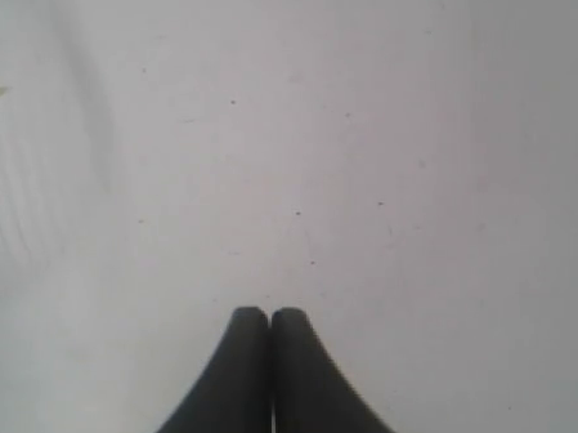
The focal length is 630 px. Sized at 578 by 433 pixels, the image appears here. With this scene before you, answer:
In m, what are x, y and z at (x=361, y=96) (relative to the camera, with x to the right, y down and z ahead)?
(0.021, -0.036, 0.190)

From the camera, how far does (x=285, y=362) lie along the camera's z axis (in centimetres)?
9.5

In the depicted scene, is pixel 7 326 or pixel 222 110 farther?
pixel 7 326

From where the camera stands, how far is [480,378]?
0.750 feet

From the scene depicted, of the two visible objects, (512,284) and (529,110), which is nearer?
(529,110)

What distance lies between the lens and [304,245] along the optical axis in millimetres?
212

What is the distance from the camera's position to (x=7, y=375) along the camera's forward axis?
0.239m

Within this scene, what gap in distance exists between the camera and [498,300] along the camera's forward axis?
0.216 metres

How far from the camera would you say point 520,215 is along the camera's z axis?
0.204m

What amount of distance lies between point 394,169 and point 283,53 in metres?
0.050

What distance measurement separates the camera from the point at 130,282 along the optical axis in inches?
8.69

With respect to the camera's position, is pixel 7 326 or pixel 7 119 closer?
pixel 7 119

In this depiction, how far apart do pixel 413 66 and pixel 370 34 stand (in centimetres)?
1.6

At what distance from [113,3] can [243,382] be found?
0.438 feet

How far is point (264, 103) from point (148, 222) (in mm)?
57

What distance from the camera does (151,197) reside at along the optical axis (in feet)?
0.680

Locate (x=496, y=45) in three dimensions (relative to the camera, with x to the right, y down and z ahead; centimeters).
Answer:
(5.8, -4.8, 18.3)

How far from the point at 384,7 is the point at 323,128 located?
0.039 meters

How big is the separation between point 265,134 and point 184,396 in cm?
10.7

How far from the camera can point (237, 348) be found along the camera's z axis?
0.325ft

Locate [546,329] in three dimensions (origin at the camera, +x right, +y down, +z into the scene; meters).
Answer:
(0.086, 0.038, 0.219)
